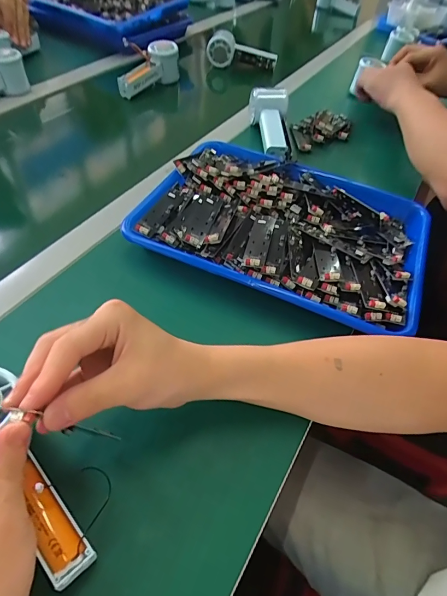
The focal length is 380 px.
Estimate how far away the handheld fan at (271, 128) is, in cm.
62.8
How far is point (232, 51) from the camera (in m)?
0.820
